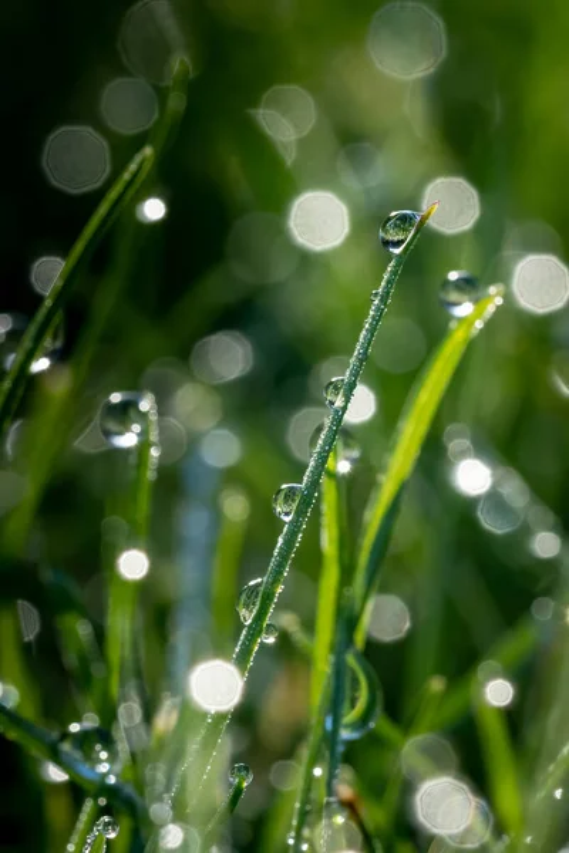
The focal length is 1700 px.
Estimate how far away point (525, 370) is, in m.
0.12
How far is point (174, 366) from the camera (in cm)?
12.3
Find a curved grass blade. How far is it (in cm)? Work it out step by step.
Position in the image: (411, 447)
Opposite edges: (357, 640), (494, 287)
Apparent size = √((494 − 357)² + (640 − 287)²) = 379 px
Real size ≈ 1.8 cm
Distance = focal length × real size ÷ apparent size = 1700 × 1.8 ÷ 379 = 8.1 cm
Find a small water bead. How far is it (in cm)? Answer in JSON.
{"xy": [125, 417], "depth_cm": 8.7}
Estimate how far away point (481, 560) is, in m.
0.11
